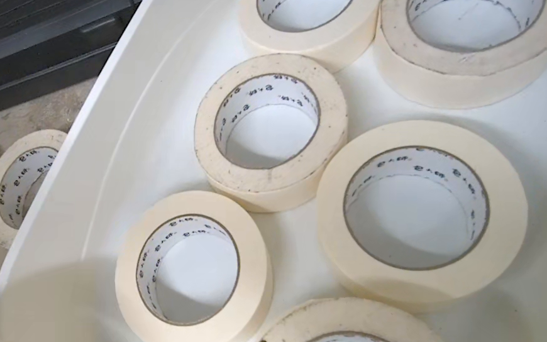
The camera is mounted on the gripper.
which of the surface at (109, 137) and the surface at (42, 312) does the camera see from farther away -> The surface at (109, 137)
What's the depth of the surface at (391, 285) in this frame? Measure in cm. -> Approximately 28.5 cm
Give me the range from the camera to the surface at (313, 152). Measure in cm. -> Approximately 32.9 cm
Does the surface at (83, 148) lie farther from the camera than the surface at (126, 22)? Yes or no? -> No
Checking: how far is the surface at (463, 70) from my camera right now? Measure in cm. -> Approximately 34.3 cm
